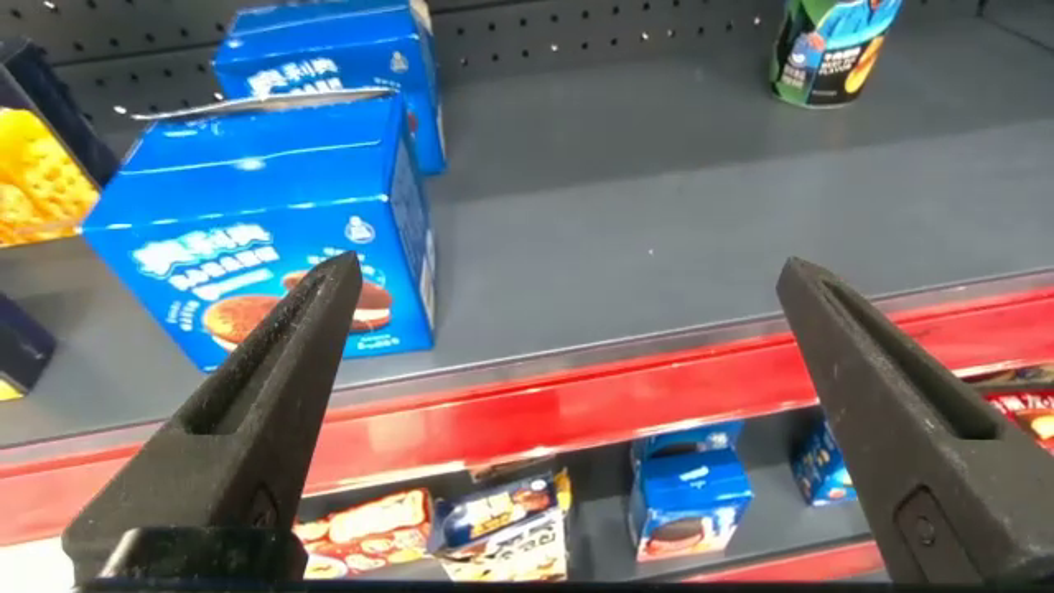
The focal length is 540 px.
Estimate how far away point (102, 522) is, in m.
0.064
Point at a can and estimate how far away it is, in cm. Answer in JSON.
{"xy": [835, 30], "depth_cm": 33.5}
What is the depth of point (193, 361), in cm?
24.0
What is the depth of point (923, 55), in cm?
39.8
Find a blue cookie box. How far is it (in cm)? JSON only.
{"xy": [817, 463], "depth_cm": 54.5}
